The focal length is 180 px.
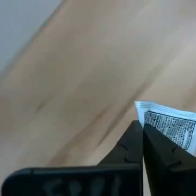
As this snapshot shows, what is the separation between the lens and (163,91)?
0.137 metres

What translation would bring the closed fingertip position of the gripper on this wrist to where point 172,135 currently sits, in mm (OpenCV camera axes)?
(22, 5, 7)

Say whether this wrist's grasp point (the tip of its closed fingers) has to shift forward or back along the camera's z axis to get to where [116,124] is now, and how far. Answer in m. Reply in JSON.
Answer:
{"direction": "forward", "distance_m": 0.035}

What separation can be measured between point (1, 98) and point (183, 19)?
0.156 metres

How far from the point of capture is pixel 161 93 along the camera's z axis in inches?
5.39

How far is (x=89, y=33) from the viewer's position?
0.460 feet

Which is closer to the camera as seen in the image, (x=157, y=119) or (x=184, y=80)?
(x=157, y=119)

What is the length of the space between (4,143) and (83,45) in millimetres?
98

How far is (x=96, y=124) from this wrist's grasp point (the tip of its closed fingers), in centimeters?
4.7

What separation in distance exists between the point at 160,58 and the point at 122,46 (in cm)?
3.2

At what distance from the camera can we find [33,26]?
14.2cm

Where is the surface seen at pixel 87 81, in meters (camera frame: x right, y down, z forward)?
(-0.007, -0.013, 0.142)

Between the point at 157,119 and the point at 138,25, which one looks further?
the point at 138,25

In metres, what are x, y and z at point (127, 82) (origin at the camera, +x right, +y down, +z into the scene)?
(0.023, -0.012, 0.139)

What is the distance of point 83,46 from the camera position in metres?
0.141

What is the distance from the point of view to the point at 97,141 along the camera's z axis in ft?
0.469

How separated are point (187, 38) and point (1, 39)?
0.143 metres

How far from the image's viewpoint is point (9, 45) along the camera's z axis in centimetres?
14.4

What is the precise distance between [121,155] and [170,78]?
3.69 inches

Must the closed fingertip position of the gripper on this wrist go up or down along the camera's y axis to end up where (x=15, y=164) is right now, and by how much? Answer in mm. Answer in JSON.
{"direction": "down", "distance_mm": 32}

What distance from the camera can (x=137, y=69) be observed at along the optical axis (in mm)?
138

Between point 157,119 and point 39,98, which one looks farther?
point 39,98

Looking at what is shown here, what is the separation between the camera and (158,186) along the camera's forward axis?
0.068m

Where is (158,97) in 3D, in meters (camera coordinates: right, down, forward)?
(0.049, -0.001, 0.137)

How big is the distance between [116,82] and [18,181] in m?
0.109
